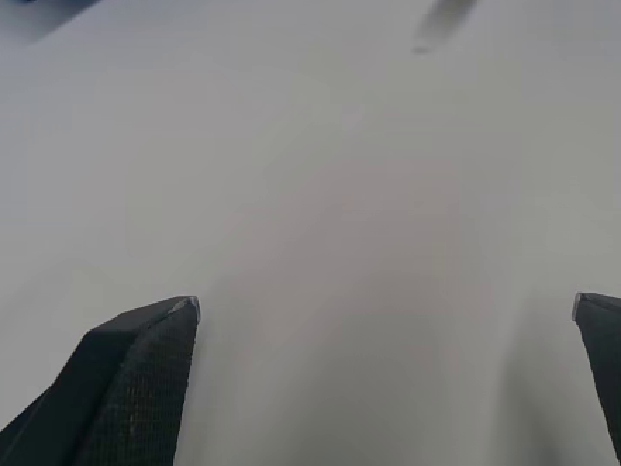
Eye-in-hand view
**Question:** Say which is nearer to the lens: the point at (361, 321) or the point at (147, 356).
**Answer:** the point at (147, 356)

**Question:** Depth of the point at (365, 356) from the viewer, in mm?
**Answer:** ~125 millimeters

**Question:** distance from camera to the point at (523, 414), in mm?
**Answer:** ~118 millimeters

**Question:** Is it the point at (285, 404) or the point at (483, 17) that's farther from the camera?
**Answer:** the point at (483, 17)

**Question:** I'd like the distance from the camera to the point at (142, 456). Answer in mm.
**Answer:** ~74 millimeters

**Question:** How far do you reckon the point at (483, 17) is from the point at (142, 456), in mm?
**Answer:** ~201 millimeters

